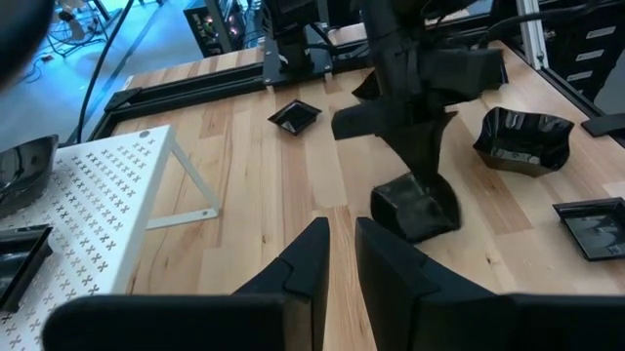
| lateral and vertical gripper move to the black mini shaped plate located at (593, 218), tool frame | right: 25.8 centimetres, down: 8.4 centimetres |
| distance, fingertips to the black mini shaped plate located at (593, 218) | 32.3 centimetres |
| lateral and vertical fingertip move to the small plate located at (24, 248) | left: 20.7 centimetres, down: 6.2 centimetres |
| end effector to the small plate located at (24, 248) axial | 8.7 centimetres |
